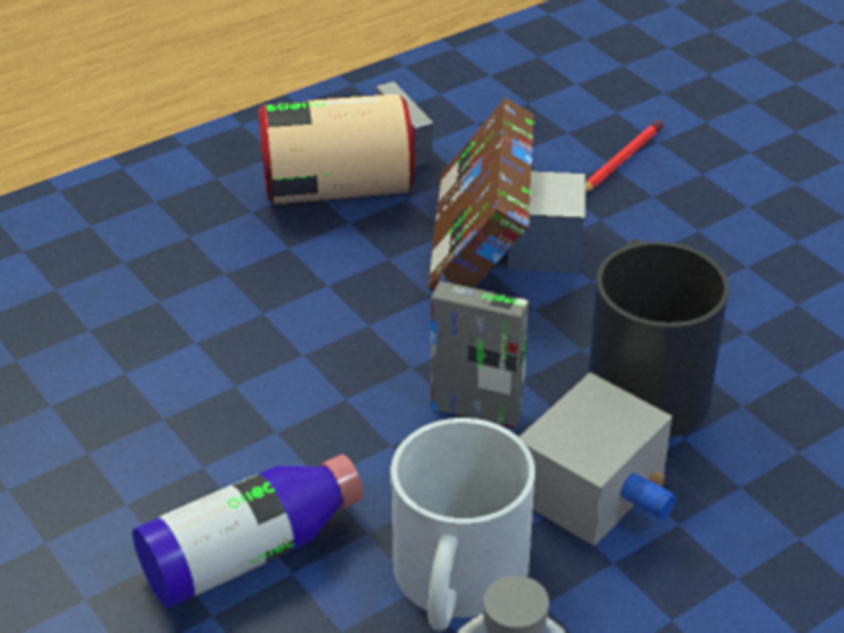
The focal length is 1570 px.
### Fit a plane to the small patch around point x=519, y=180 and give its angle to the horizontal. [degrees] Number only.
33

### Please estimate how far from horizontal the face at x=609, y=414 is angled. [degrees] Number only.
0

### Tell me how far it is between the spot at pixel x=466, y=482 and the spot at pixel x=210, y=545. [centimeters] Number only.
15.6

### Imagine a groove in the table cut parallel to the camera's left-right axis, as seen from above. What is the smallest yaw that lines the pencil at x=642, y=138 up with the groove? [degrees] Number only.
53

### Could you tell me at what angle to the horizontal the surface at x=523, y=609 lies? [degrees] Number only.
0

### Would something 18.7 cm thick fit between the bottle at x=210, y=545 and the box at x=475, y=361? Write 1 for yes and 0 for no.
0

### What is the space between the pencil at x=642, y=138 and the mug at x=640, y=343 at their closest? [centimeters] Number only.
15.0

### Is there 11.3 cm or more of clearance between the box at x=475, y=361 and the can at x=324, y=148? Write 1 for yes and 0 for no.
1

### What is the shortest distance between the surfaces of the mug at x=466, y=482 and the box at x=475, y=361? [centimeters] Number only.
7.7

